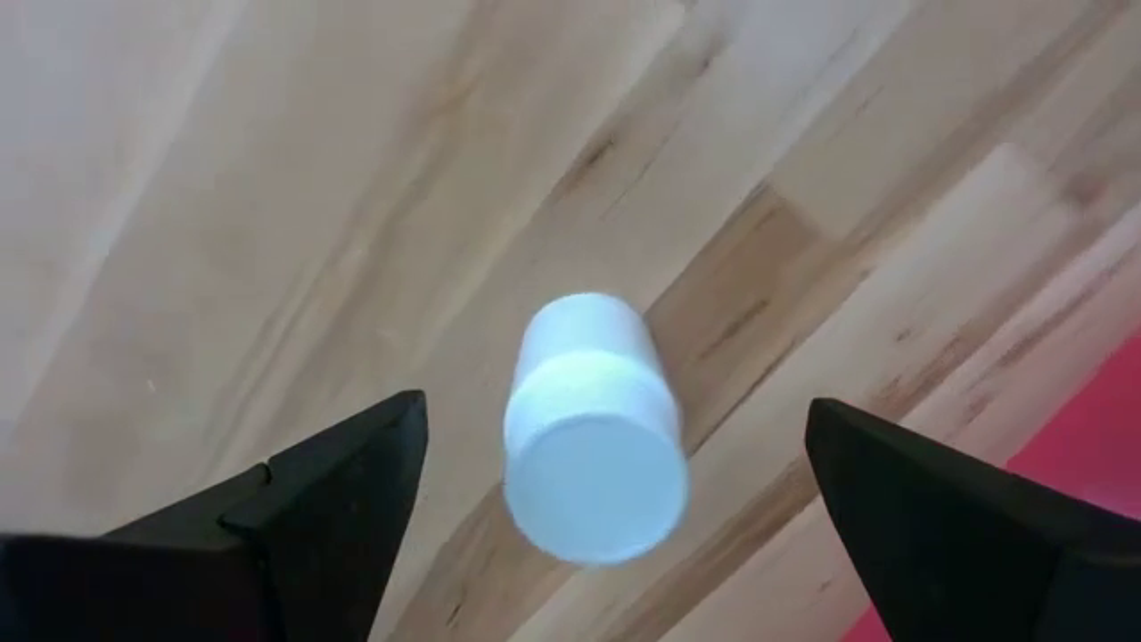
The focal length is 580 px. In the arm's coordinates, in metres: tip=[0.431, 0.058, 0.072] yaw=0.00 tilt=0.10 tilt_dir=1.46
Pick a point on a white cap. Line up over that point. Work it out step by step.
White cap: at (596, 480)
Spot straight below the gripper: (628, 426)
Offset right in the image ≈ -0.006 m
Offset up in the image ≈ -0.010 m
Image right, in the arm's axes = (cos(yaw), sin(yaw)) = (cos(0.00), sin(0.00)) = (1.000, 0.000)
Image up, in the arm's axes = (-sin(yaw), cos(yaw)) = (0.000, 1.000)
Move = offset right · image right + offset up · image up = -0.006 · (1.000, 0.000) + (-0.010) · (0.000, 1.000) = (-0.006, -0.010) m
Goal = tip + move = (0.431, 0.058) + (-0.006, -0.010) = (0.425, 0.048) m
Distance to move = √((-0.006)² + (-0.010)²) = 0.012 m
Lined up already (within 0.02 m)? 0.012 < 0.02, so yes
